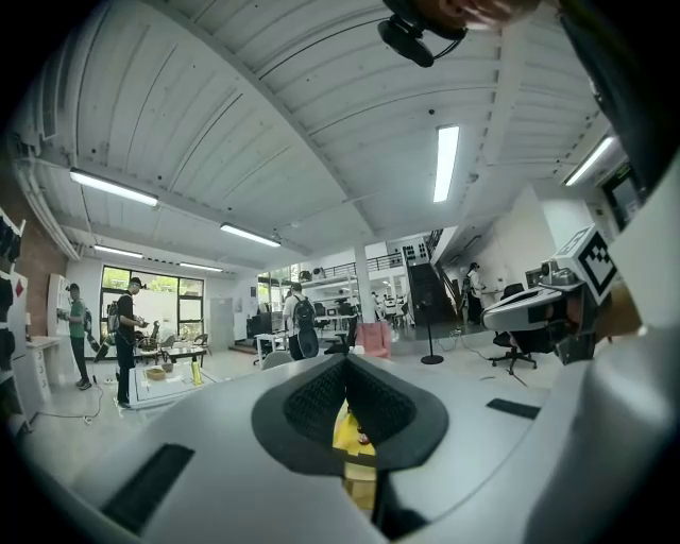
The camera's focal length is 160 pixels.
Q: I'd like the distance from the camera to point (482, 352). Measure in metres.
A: Point (482, 352) has a depth from the camera of 2.17m.
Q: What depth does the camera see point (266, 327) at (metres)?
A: Along the camera's viewing axis, point (266, 327) is 3.11m out.
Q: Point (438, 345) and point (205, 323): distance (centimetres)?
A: A string stretched from point (438, 345) to point (205, 323) would measure 659cm.
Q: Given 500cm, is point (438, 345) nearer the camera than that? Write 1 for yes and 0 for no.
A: 1
